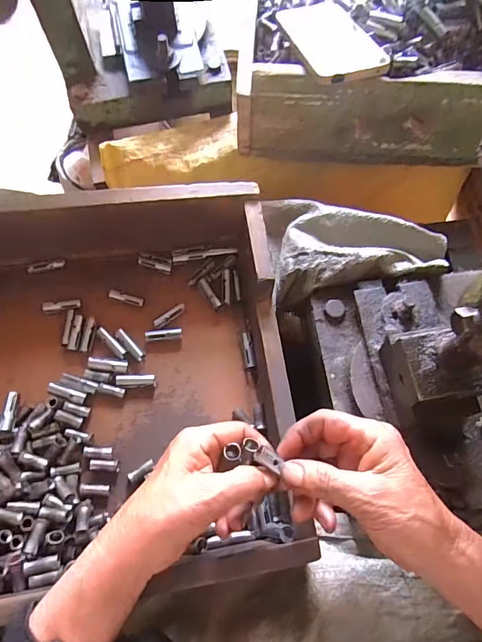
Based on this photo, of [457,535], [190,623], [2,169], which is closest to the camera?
[457,535]

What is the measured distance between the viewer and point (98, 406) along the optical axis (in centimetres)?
39.8

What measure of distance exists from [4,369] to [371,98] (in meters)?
0.483

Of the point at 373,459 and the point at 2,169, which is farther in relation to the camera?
the point at 2,169

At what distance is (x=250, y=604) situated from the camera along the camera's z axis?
1.198 ft

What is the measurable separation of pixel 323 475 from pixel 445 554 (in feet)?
0.267

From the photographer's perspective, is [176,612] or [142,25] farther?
[142,25]

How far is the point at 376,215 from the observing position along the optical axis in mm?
433

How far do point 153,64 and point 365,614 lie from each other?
0.643 m

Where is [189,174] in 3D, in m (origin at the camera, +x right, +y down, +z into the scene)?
(-0.069, -0.197, 0.562)

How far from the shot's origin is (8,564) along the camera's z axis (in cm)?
32.0

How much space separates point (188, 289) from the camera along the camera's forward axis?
45.0cm

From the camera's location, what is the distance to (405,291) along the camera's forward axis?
0.407m

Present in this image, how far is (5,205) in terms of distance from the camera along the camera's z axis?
38.0 cm

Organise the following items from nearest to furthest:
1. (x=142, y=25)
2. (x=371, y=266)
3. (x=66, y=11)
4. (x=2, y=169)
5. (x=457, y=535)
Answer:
(x=457, y=535)
(x=371, y=266)
(x=66, y=11)
(x=142, y=25)
(x=2, y=169)

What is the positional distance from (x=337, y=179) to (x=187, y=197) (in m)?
0.304

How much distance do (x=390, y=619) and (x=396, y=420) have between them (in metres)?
0.153

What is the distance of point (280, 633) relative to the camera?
32.8 centimetres

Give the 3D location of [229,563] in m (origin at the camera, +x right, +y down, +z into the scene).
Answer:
(-0.009, 0.183, 0.319)

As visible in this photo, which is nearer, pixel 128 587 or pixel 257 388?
pixel 128 587

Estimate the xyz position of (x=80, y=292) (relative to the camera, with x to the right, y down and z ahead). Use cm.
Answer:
(-16.7, -2.9, 43.8)

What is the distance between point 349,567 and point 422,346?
195mm

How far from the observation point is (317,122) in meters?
0.498
